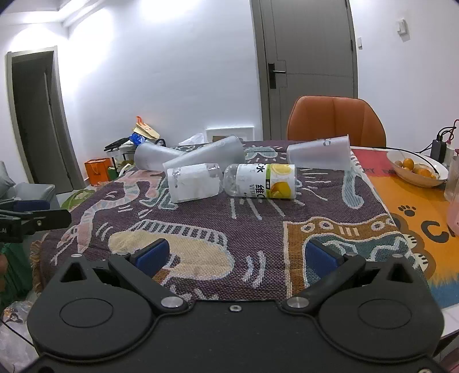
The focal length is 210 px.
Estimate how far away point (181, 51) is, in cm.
164.6
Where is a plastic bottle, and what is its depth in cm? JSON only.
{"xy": [257, 180], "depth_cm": 36.7}
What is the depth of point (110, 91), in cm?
192.3
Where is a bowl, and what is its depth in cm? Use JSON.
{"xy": [394, 155], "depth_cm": 48.7}
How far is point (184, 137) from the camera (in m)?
2.07
